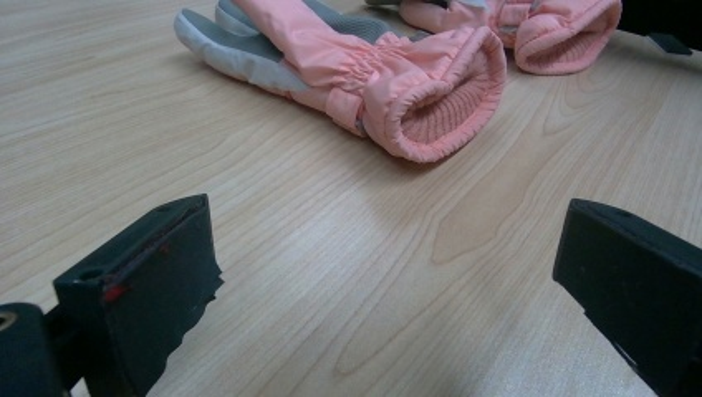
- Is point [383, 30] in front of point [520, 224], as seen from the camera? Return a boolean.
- false
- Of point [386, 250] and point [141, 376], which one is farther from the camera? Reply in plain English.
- Point [386, 250] is further away.
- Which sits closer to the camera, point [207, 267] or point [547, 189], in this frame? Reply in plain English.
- The nearer one is point [207, 267].
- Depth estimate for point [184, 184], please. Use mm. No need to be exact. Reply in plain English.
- Around 170 mm.
